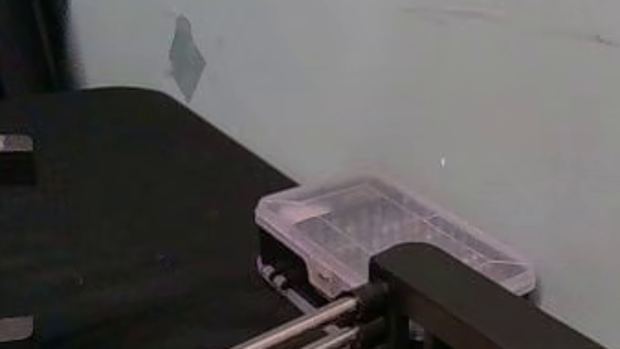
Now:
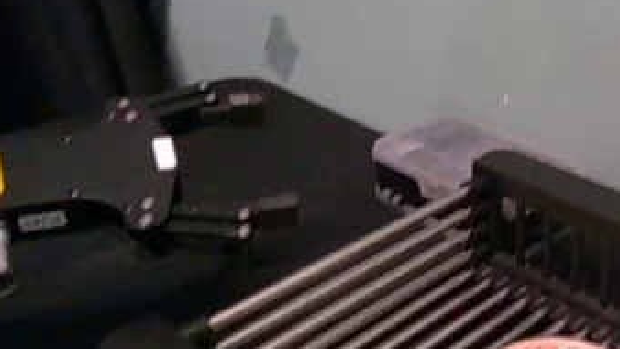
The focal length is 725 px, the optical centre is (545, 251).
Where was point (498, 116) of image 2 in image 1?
[430, 181]
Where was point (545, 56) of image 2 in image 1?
[497, 113]
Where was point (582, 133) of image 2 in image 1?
[535, 221]
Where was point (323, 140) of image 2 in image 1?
[213, 181]
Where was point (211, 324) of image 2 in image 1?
out of view
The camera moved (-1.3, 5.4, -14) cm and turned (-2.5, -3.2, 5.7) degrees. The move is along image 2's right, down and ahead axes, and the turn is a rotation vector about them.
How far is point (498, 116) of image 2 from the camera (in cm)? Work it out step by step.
In image 1: (430, 181)
Lens distortion: small
Corrected for the turn = (430, 181) rotated by (2.5, 3.2, -5.7) degrees = (463, 159)
Parallax in y = 159 − 116 = 43 px
Pixels from centre = 159 − 251 = -92 px
Depth = (focal length × move down − pixels from centre × move ahead) / parallax = (725 × 5.4 − (-92) × (-14)) / 43 = (3915 − 1288) / 43 = 2627 / 43 = 61.1 cm
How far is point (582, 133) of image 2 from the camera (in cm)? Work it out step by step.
In image 1: (535, 221)
Lens distortion: small
Corrected for the turn = (535, 221) rotated by (2.5, 3.2, -5.7) degrees = (571, 188)
Parallax in y = 188 − 133 = 55 px
Pixels from centre = 188 − 251 = -63 px
Depth = (focal length × move down − pixels from centre × move ahead) / parallax = (725 × 5.4 − (-63) × (-14)) / 55 = (3915 − 882) / 55 = 3033 / 55 = 55.1 cm
